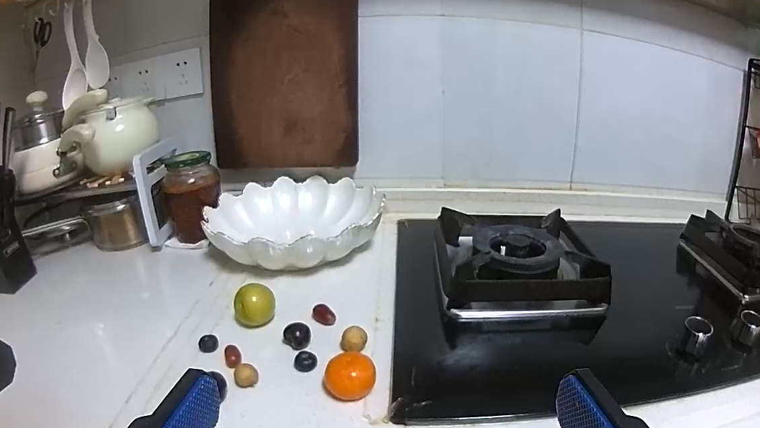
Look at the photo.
i wonder if the orange is wider than 9 centimetres

No

Compute the depth of the black gas hob near (454, 372) in camera coordinates. (Unit: centimetres) Reply in plain English.

Its depth is about 37.4 centimetres.

Depth reading at the black gas stove near (503, 302)? (Unit: centimetres) Reply in plain English.

44.6 centimetres, roughly.

